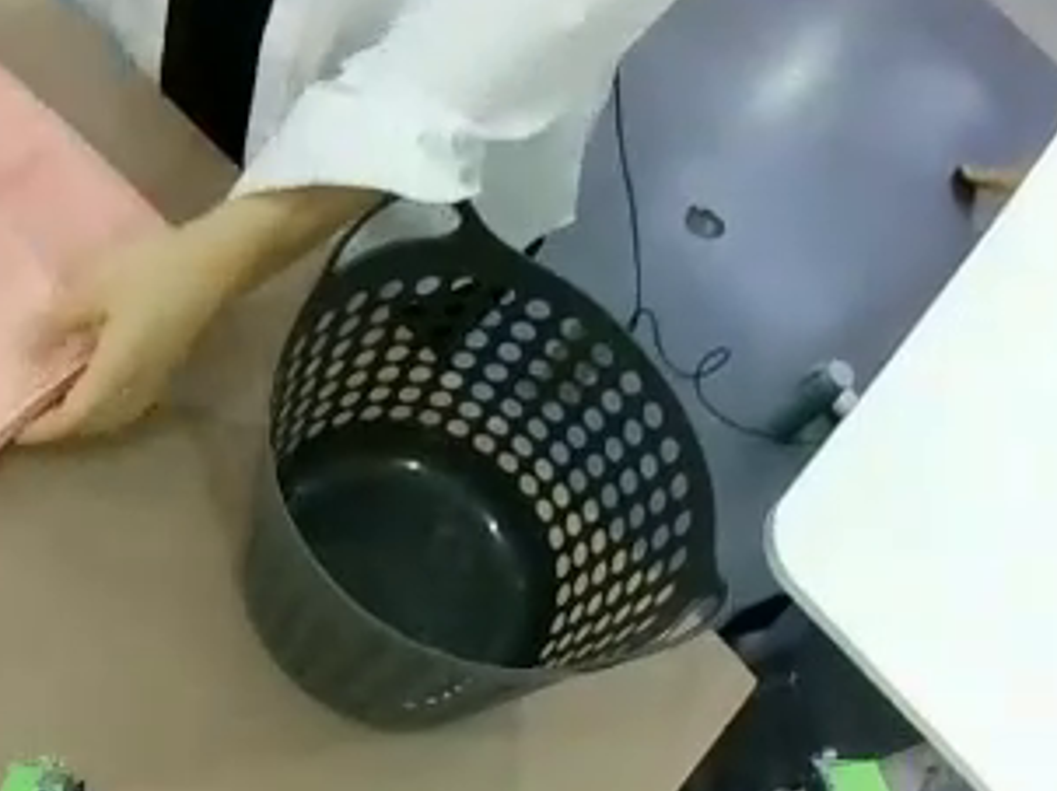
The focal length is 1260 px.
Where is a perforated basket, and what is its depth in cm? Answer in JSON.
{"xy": [484, 498], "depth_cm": 83.3}
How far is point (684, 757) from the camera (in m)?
0.81
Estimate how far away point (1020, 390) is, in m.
1.07
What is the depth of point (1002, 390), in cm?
106.7
